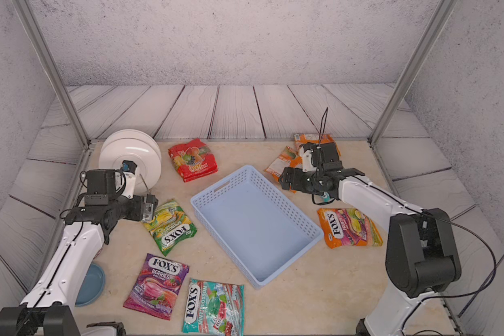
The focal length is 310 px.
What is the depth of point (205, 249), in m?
0.935
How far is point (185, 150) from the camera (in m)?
1.136
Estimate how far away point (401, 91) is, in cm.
106.4
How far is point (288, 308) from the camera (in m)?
0.829
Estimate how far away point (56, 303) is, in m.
0.427
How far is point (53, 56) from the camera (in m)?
0.988
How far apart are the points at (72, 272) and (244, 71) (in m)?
0.802
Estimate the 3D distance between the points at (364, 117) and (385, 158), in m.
0.191
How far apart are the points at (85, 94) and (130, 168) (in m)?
0.506
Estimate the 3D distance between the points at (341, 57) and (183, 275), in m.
0.843
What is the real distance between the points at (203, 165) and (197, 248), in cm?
29.9
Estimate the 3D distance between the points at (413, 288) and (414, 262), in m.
0.042
